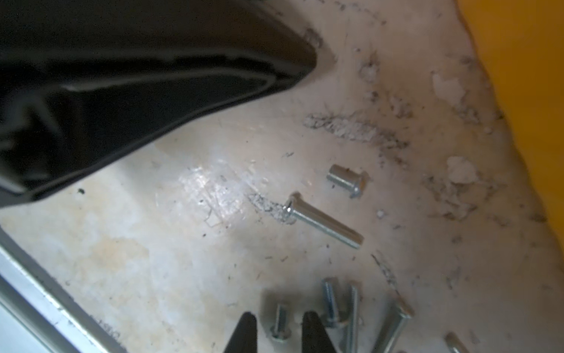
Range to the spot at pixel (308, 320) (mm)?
Relative to the camera, the spot at pixel (308, 320) sits at a depth of 87 millimeters.
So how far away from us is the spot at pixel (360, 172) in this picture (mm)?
From the lens, the spot at pixel (360, 172) is about 98 millimeters away.
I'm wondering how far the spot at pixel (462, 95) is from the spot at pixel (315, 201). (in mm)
The spot at pixel (315, 201) and the spot at pixel (462, 95) sit about 63 millimeters from each other.
